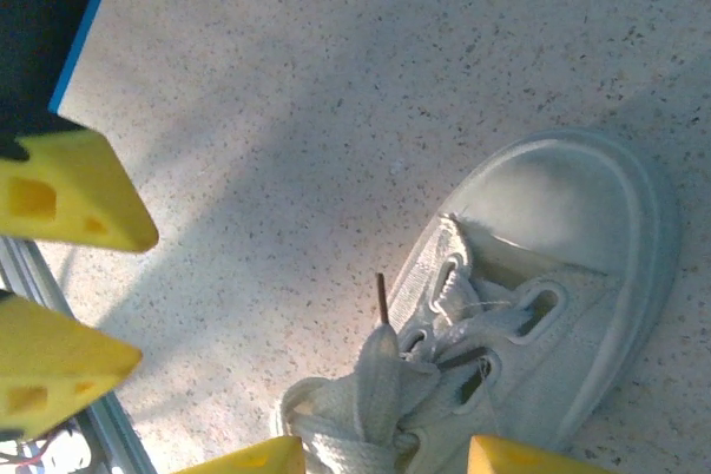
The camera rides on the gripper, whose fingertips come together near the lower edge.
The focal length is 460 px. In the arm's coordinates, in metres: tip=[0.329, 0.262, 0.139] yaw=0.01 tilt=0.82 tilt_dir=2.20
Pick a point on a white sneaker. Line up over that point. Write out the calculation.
White sneaker: at (531, 291)
Spot straight below the gripper: (495, 424)
Gap right in the image ≈ 0.013 m
Gap up in the image ≈ 0.043 m
Image right, in the arm's axes = (cos(yaw), sin(yaw)) = (cos(0.01), sin(0.01)) = (1.000, 0.010)
Image up, in the arm's axes = (-sin(yaw), cos(yaw)) = (-0.010, 1.000)
Move = gap right × image right + gap up × image up = 0.013 × (1.000, 0.010) + 0.043 × (-0.010, 1.000) = (0.013, 0.043) m
Goal = tip + move = (0.329, 0.262) + (0.013, 0.043) = (0.342, 0.305) m
Length of the move = √(0.013² + 0.043²) = 0.045 m
Lined up before the move (within 0.02 m)? 0.045 ≥ 0.02, so no
